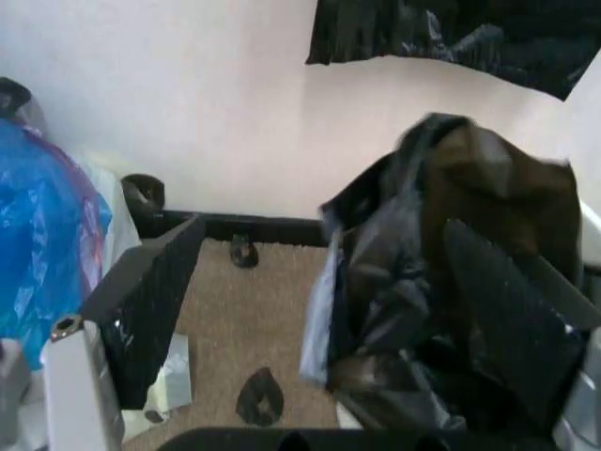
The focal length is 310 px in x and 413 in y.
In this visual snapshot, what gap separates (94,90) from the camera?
388 millimetres

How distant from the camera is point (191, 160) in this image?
46.0cm

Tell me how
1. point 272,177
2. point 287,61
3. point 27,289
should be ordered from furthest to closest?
point 272,177
point 287,61
point 27,289

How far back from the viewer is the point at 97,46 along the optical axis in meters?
0.355

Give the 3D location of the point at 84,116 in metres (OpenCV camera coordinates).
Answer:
(-0.289, -0.111, 0.410)

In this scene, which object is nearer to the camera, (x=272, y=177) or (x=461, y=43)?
(x=461, y=43)

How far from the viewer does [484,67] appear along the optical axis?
34.8 centimetres

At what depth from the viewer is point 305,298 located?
522 mm

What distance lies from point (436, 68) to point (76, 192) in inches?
17.21

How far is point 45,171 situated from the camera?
0.306 m

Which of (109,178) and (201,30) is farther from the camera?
(109,178)

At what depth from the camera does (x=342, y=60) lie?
0.998ft

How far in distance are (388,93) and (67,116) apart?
431mm

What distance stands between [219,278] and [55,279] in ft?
0.819

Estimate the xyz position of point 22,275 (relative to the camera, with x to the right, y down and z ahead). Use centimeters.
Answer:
(-25.7, 3.4, 28.2)

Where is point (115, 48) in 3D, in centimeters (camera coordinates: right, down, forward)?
(-21.6, -15.7, 35.8)

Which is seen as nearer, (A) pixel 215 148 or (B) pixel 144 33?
(B) pixel 144 33

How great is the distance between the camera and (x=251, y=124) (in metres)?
0.426

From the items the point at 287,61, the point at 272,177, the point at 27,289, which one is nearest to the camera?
the point at 27,289

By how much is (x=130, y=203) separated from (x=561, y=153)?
0.677m

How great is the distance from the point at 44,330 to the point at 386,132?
1.422 ft

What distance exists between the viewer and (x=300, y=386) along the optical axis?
452 millimetres

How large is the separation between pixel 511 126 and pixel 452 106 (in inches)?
3.91
